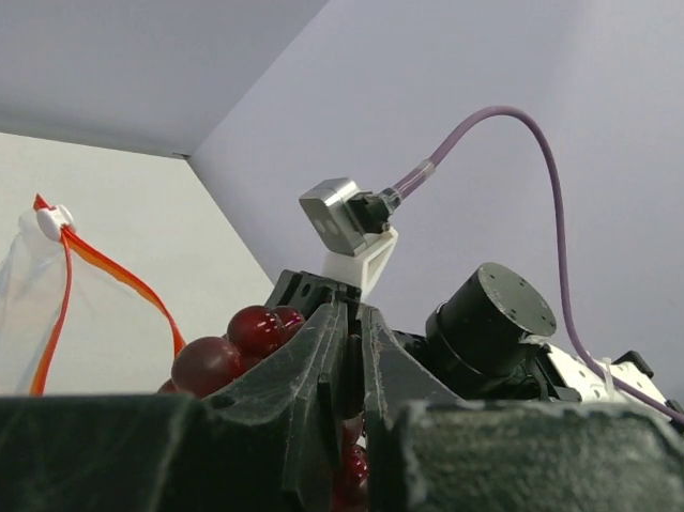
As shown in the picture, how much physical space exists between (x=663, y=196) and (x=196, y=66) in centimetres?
81.5

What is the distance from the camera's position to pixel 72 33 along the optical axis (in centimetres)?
66.4

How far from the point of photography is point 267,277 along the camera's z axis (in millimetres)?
929

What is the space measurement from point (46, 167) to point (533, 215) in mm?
752

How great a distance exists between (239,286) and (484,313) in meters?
0.64

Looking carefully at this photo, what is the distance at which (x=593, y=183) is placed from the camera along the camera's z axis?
0.74 metres

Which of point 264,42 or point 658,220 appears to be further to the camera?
point 264,42

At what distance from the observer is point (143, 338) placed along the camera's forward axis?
24.08 inches

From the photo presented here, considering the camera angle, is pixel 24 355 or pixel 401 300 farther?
pixel 401 300

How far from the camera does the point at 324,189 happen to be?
0.861 feet

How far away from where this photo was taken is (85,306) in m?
0.58

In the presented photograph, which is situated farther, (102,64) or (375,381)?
(102,64)

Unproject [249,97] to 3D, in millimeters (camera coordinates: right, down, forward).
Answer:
(-188, -326, 970)

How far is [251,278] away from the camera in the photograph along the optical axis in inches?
34.84

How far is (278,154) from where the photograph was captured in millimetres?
948

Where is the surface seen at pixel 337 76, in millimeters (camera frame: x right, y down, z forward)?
(-7, -345, 895)

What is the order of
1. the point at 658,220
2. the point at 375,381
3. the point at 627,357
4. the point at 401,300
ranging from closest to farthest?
1. the point at 375,381
2. the point at 627,357
3. the point at 658,220
4. the point at 401,300

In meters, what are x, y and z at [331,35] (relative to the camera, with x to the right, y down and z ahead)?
(-0.019, -0.424, 0.898)

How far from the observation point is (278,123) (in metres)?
0.94

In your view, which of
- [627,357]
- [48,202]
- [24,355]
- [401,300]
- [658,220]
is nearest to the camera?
[627,357]

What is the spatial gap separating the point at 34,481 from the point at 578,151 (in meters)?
0.84

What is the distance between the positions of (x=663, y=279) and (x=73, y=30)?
3.112 feet

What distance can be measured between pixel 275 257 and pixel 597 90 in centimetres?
65.6
